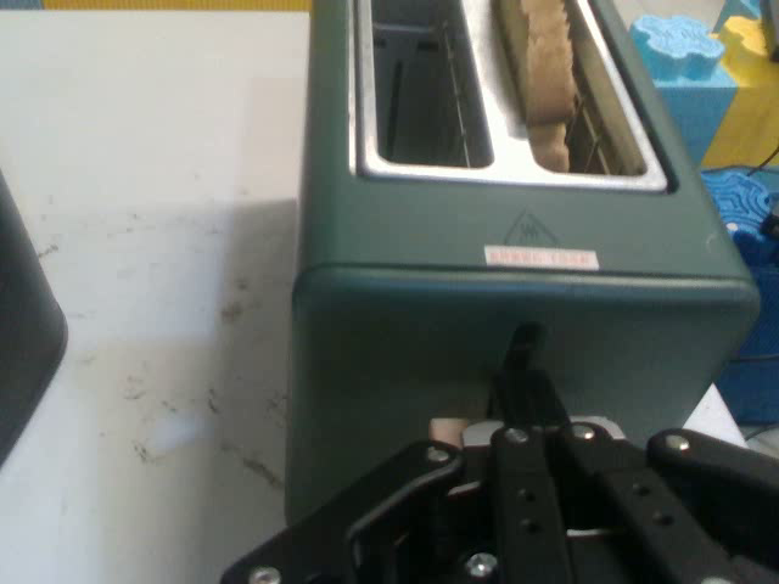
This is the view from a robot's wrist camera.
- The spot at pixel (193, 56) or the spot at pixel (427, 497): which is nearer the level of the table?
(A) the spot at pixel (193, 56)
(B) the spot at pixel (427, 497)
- A
